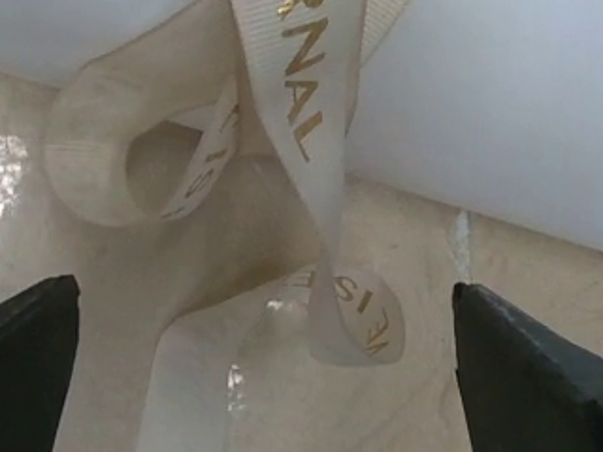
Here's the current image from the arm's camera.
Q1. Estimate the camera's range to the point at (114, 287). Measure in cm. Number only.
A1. 20.1

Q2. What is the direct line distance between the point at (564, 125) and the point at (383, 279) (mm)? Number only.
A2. 78

